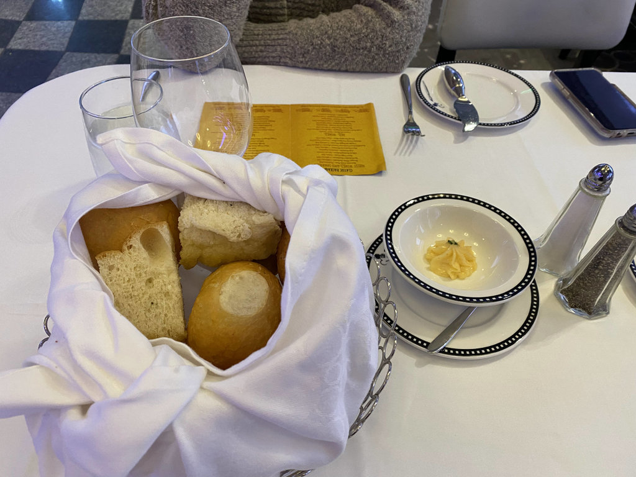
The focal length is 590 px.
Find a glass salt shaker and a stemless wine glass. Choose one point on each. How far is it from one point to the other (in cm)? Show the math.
Glass salt shaker: at (574, 222), depth ≈ 48.4 cm
Stemless wine glass: at (192, 82), depth ≈ 46.0 cm
Offset across the image ≈ 32.8 cm
Depth offset = 48.4 − 46.0 = 2.4 cm
Straight-line distance = √(offset across the image² + depth offset²) = √(32.8² + 2.4²) = 32.9 cm
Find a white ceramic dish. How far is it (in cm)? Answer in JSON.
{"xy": [441, 313], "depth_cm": 46.2}
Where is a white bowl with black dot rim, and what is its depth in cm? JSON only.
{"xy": [477, 233], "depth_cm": 51.6}
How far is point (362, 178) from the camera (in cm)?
58.8
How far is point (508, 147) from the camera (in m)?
0.632
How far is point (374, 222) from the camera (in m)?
0.542
